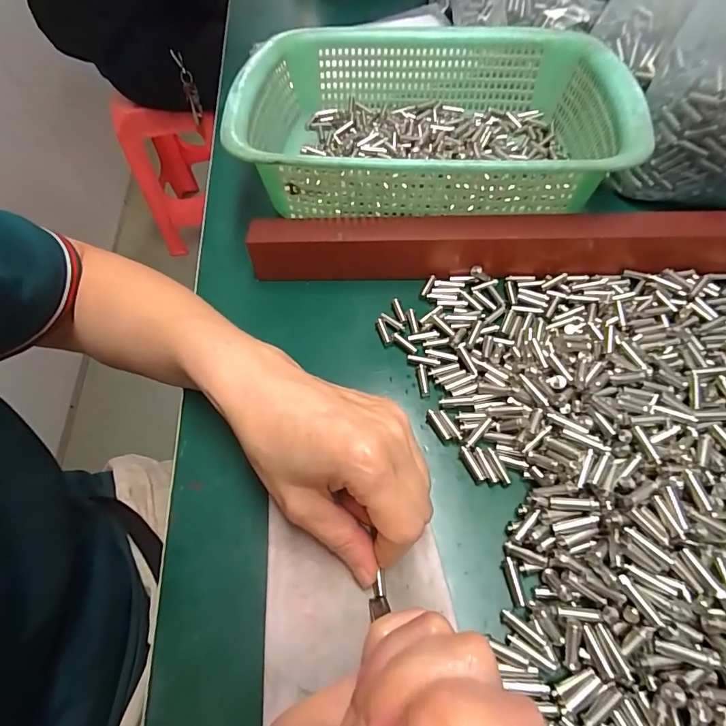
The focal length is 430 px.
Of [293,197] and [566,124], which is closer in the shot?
[293,197]

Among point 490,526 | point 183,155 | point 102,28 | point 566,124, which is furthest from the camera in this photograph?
point 183,155

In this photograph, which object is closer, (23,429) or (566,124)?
(23,429)

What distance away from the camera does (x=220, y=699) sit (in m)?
0.19

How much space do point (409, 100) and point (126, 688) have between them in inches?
22.21

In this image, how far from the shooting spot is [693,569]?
0.615ft

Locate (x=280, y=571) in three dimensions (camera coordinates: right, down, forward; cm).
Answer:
(-4.1, 10.2, 21.1)

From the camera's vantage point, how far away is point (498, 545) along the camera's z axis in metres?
0.22

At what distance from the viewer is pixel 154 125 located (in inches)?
46.81

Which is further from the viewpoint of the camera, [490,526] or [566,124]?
[566,124]

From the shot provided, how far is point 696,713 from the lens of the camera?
164 mm

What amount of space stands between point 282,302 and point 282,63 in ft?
0.76

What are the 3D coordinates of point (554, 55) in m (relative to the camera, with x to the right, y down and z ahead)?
(0.172, -0.278, 0.389)

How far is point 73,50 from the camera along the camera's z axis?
3.316 feet

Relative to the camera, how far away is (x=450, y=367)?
10.74 inches

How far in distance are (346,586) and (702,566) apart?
0.16 meters

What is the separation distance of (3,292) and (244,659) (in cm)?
23.2

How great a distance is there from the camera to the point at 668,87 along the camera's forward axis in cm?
30.4

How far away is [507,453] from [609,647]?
0.09 metres

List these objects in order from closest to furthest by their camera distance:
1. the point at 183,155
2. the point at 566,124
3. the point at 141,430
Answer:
the point at 566,124, the point at 141,430, the point at 183,155

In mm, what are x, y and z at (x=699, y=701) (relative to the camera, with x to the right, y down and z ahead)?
(130, 130, 166)

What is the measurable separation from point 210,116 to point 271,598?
1348 mm

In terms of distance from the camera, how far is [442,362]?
10.90 inches
